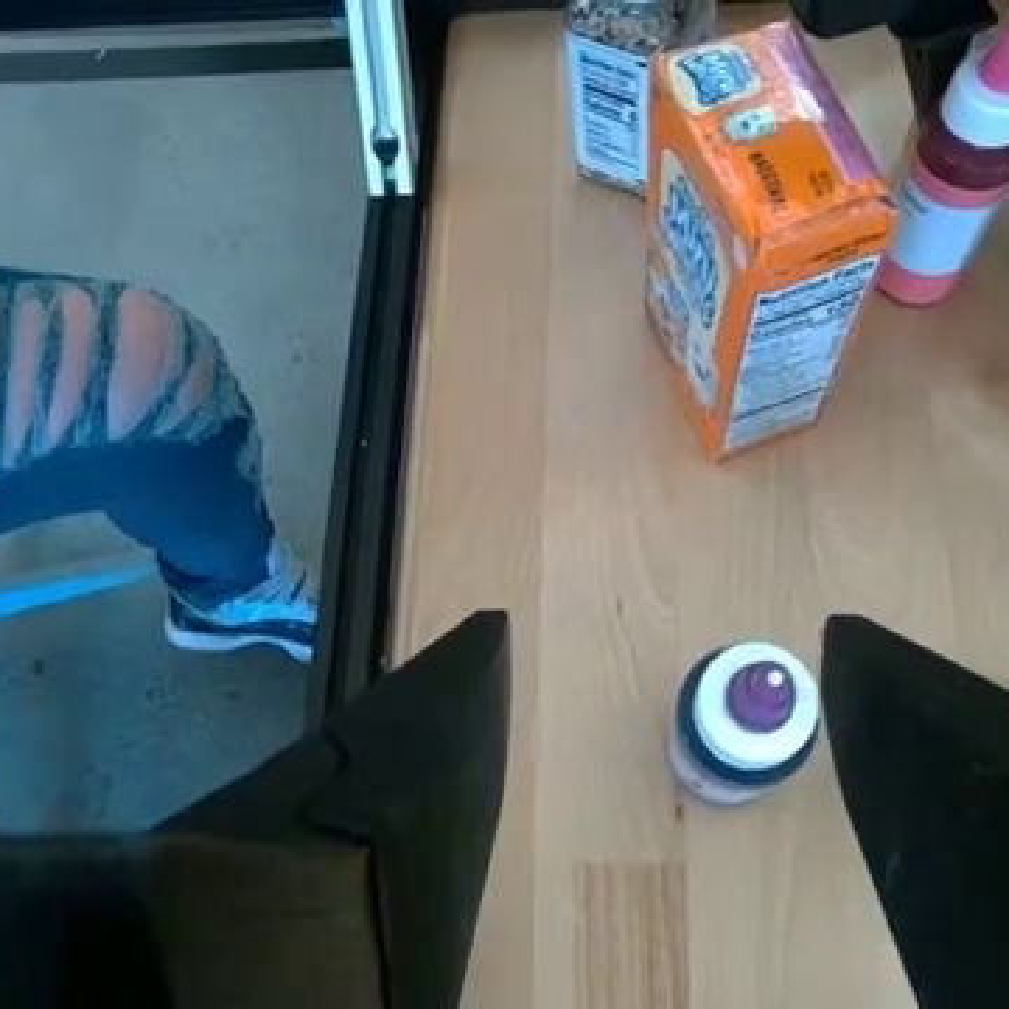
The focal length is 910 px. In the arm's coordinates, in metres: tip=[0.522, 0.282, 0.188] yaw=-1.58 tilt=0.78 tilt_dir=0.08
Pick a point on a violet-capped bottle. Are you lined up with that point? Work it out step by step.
Violet-capped bottle: at (749, 713)
Where the gripper would land, going straight down: (674, 807)
Gap right in the picture: about 0.017 m
Gap up in the picture: about 0.010 m
Picture right, in the arm's axes = (cos(yaw), sin(yaw)) = (cos(-1.58), sin(-1.58)) = (-0.009, -1.000)
Picture up, in the arm's axes = (-sin(yaw), cos(yaw)) = (1.000, -0.009)
Move = gap right * picture right + gap up * picture up = 0.017 * (-0.009, -1.000) + 0.010 * (1.000, -0.009) = (0.010, -0.017) m
Goal = tip + move = (0.522, 0.282) + (0.010, -0.017) = (0.532, 0.265) m
Length of the move = sqrt(0.010^2 + (-0.017)^2) = 0.01972 m
Lined up (within 0.02 m)? 0.01972 < 0.02, so yes
